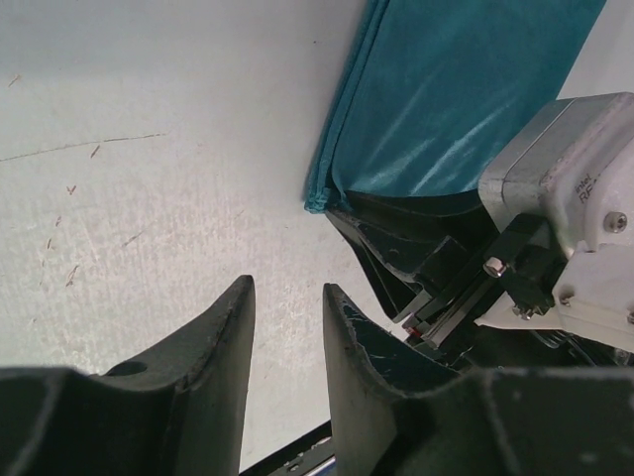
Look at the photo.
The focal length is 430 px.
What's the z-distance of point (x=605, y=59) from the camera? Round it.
0.43 metres, roughly.

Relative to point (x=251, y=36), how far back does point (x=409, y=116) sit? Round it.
Around 0.09 metres, I think.

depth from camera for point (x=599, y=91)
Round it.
Maybe 0.45 metres.

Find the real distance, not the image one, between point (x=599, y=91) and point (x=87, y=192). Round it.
About 0.50 metres apart.

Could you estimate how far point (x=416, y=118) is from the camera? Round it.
That's 0.29 metres.

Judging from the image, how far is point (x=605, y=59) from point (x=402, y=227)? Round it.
Roughly 0.36 metres in a straight line.

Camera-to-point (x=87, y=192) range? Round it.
0.18 metres, roughly.

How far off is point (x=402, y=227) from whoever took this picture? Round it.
Maybe 0.22 metres.

